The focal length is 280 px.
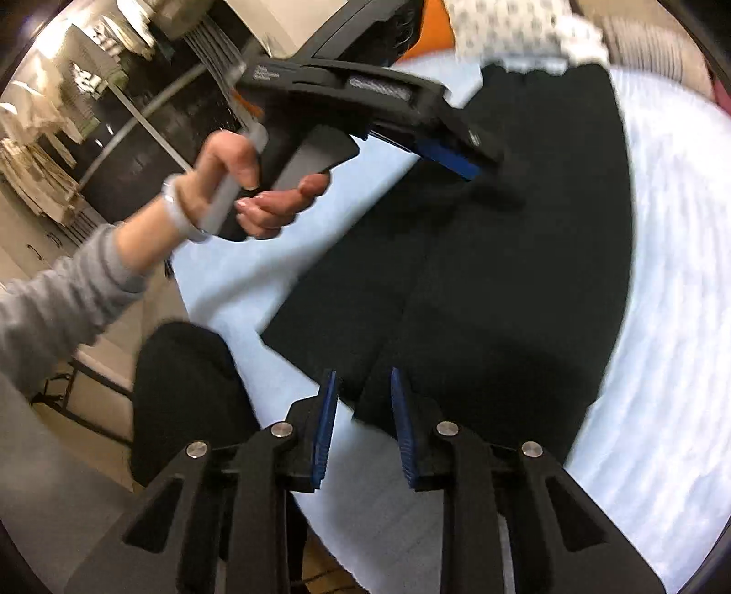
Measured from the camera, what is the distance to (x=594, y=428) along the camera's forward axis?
10.0cm

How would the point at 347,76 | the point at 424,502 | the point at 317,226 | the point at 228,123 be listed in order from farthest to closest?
1. the point at 228,123
2. the point at 317,226
3. the point at 424,502
4. the point at 347,76

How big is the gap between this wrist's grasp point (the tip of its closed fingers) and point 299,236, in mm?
295

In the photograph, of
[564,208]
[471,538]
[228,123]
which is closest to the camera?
[471,538]

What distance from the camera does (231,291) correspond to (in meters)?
0.393

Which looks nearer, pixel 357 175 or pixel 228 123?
pixel 357 175

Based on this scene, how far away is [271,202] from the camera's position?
15.6 centimetres

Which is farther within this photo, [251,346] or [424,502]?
[251,346]

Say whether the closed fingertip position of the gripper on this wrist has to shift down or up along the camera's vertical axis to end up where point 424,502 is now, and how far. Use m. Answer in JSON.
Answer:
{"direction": "down", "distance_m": 0.075}

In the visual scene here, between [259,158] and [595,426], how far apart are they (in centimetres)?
24.1

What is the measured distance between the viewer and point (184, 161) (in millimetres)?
1951

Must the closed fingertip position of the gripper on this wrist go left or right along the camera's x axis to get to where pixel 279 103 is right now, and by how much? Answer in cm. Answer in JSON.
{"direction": "left", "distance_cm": 4.7}

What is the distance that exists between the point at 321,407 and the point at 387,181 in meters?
0.323

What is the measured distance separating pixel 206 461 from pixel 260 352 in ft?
0.743

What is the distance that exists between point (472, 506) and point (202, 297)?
20.18 inches

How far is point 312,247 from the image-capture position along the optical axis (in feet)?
1.104

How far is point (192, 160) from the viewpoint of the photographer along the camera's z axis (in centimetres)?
200.9

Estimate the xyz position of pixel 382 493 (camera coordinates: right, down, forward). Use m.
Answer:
(0.009, 0.114, 0.145)

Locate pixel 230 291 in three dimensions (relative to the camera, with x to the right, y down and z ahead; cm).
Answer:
(-20.7, -2.3, 39.3)

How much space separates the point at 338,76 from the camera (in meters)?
0.100

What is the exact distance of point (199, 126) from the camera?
6.270ft

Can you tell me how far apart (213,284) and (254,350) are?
242 mm

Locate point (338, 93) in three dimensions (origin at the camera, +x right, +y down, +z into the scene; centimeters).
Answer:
(-1.3, -9.6, 10.1)

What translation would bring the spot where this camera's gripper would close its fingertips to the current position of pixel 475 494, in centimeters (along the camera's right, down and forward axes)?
(2.3, 0.5, -8.0)

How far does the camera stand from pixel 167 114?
5.343ft

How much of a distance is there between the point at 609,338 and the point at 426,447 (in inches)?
4.66

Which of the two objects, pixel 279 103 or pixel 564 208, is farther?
pixel 564 208
